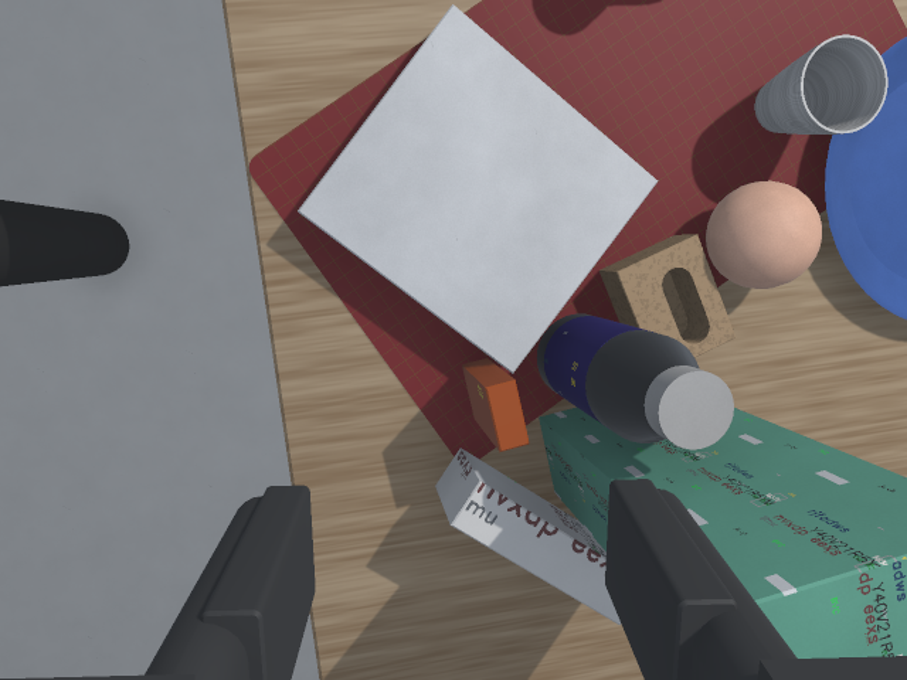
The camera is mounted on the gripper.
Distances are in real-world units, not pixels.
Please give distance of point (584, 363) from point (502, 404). About 42 mm
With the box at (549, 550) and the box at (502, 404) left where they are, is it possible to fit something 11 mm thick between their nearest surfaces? Yep
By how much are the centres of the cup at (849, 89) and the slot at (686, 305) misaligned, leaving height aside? About 127 mm
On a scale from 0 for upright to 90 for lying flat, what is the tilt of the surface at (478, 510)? About 90 degrees
